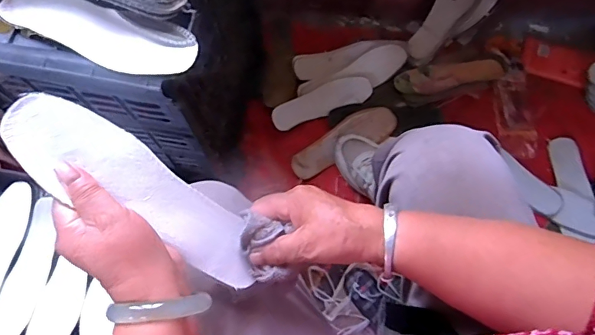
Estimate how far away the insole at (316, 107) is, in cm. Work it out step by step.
Edges: (271, 120), (370, 83)
True span ≈ 21.4 cm
Apparent span = √((370 - 271)² + (120 - 83)²) = 106 px
Focal length ≈ 450 px
Depth = focal length × true span / apparent span = 450 × 21.4 / 106 = 90.8 cm
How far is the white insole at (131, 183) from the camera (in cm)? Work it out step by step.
Edges: (0, 124), (254, 273)
True span ≈ 23.1 cm
Apparent span = √((254 - 0)² + (273 - 124)²) = 294 px
Depth = focal length × true span / apparent span = 450 × 23.1 / 294 = 35.4 cm
